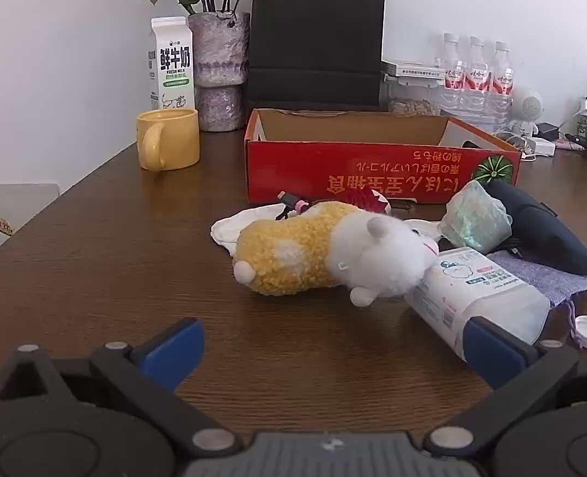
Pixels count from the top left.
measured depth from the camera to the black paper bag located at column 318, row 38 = 27.6 inches.
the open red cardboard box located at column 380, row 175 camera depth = 17.1 inches.
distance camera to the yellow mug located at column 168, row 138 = 21.4 inches.
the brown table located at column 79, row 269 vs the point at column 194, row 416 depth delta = 10.2 inches.
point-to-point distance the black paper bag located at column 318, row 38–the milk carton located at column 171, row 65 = 11.0 inches.
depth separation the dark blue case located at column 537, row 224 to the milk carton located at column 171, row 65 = 14.3 inches.
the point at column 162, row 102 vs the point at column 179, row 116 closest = The point at column 179, row 116.
